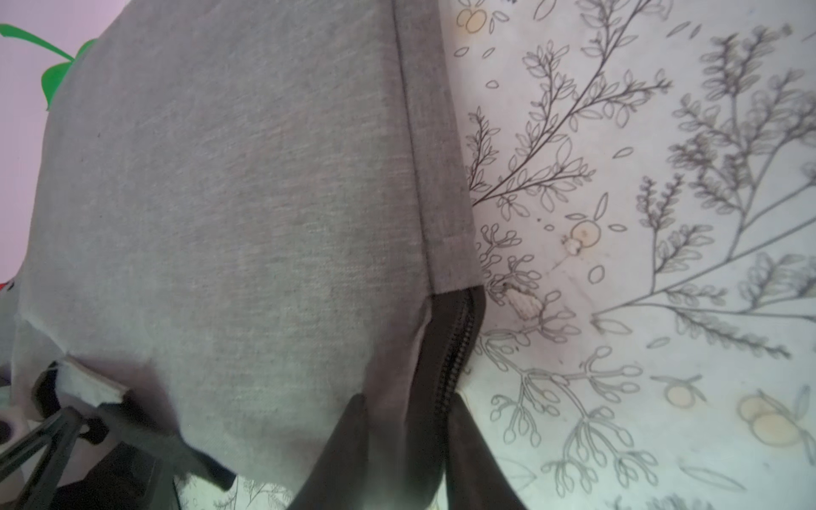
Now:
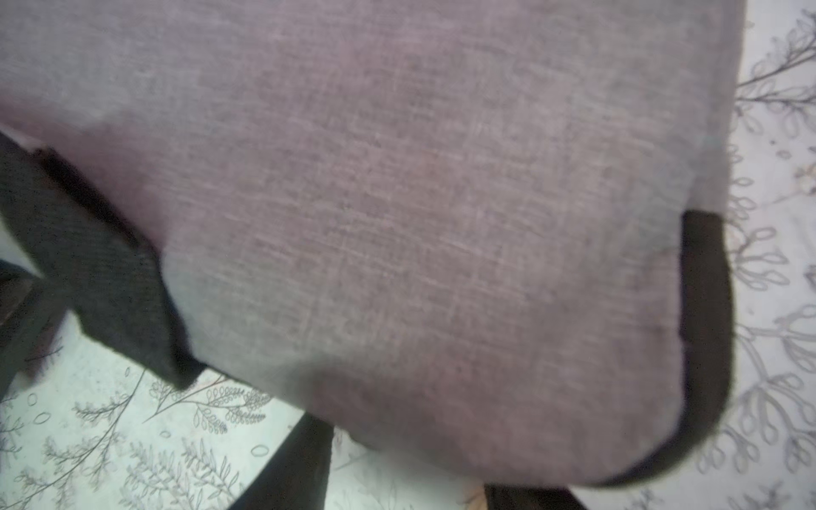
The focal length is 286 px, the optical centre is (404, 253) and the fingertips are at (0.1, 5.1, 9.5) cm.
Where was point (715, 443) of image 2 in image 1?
[564, 470]
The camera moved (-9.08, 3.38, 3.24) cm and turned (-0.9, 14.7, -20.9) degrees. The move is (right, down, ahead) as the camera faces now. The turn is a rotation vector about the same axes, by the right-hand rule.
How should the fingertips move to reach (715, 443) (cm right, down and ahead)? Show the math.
In image 1: (564, 470)
Lens distortion: small
With the camera's turn undone = (564, 470) rotated by (0.9, -14.7, 20.9) degrees = (401, 476)
Disparity in x = 401 - 715 = -314 px
Pixels from centre = 401 - 404 = -3 px
Depth = (focal length * move right - pixels from centre * move ahead) / disparity = (286 * (-9.08) - (-3) * 3.24) / (-314) = (-2596.88 - (-9.72)) / (-314) = -2587.16 / (-314) = 8.2 cm
Right of the camera ~ 8.9 cm
Down from the camera ~ 5.2 cm
From the fingertips = (right, down, depth) - fingertips = (8.9, 5.2, 8.2) - (0.1, 5.1, 9.5) = (8.8, 0.1, -1.3) cm
Between the fingers? no
